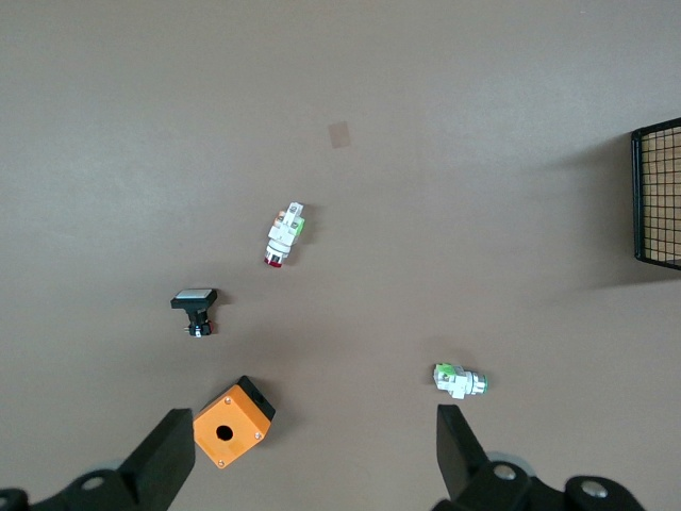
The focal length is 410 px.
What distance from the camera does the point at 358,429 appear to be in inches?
22.28

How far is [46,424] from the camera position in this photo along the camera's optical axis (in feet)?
1.97

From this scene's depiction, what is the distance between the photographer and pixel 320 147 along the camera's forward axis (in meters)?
0.51

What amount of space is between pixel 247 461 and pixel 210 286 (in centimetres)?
25.8

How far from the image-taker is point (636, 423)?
537mm

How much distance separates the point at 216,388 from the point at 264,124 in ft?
1.18

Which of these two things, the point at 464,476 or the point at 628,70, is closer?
the point at 464,476

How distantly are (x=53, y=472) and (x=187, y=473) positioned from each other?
0.65 metres

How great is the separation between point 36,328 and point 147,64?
394 millimetres

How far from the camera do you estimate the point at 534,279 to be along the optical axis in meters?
0.52

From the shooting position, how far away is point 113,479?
10.4cm

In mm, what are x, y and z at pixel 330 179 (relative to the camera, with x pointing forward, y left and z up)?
(516, 17, 101)

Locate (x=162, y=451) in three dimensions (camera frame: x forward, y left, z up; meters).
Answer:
(0.123, 0.055, -0.058)

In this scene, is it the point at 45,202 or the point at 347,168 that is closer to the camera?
the point at 347,168

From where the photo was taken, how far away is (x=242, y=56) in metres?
0.50

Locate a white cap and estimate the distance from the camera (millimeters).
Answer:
[195,309], 518 millimeters

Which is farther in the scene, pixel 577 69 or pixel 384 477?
pixel 384 477

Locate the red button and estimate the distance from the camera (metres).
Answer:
[284, 234], 0.497 metres

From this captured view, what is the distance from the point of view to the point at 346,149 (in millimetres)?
509

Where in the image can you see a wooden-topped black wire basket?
(660, 191)

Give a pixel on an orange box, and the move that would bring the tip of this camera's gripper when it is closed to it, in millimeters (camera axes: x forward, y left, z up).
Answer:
(232, 419), offset (340, 126, -134)
